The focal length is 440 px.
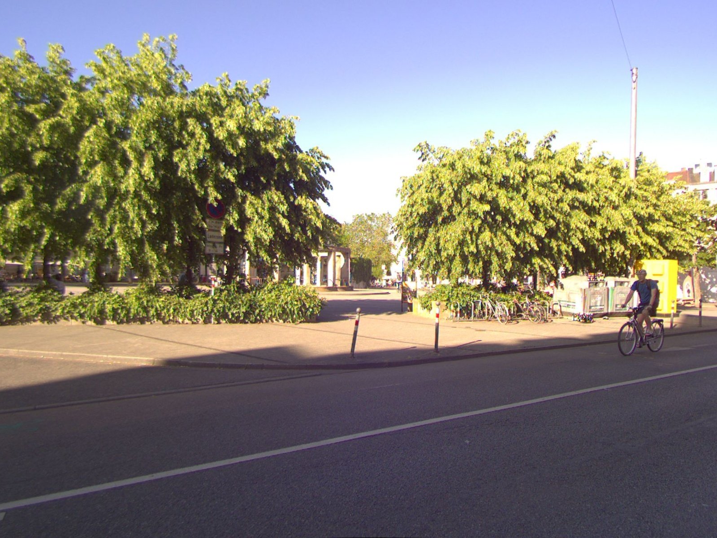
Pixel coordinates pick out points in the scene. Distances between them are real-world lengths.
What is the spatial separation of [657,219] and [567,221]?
5946 millimetres

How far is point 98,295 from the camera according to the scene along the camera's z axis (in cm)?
1299

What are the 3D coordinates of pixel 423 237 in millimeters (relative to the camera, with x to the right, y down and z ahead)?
(2413, -1109, 16291)

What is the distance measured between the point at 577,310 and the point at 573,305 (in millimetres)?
511

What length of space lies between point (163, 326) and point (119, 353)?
3.92m

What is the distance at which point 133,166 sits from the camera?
39.1 ft

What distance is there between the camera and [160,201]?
1239 cm

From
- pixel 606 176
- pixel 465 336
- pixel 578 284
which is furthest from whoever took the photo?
pixel 606 176

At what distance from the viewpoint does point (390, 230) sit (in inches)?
701

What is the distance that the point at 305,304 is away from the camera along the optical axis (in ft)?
46.8

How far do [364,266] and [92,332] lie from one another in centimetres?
6379

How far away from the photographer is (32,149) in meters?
11.9

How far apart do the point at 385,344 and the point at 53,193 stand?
9897 mm

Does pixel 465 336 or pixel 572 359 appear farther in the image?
pixel 465 336

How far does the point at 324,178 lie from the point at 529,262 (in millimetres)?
8658

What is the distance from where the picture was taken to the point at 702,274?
35.9 meters

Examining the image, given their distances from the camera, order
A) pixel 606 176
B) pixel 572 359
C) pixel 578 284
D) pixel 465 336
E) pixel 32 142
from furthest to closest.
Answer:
pixel 606 176, pixel 578 284, pixel 32 142, pixel 465 336, pixel 572 359

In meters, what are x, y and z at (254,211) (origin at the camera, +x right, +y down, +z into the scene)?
(-3.15, -1.68, 13.60)

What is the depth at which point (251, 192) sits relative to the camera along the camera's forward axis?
13.8 metres

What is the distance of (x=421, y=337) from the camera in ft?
36.1

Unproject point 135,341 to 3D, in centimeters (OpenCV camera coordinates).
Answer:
(-491, 153, 993)

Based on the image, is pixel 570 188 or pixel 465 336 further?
pixel 570 188

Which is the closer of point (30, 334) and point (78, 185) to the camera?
point (30, 334)
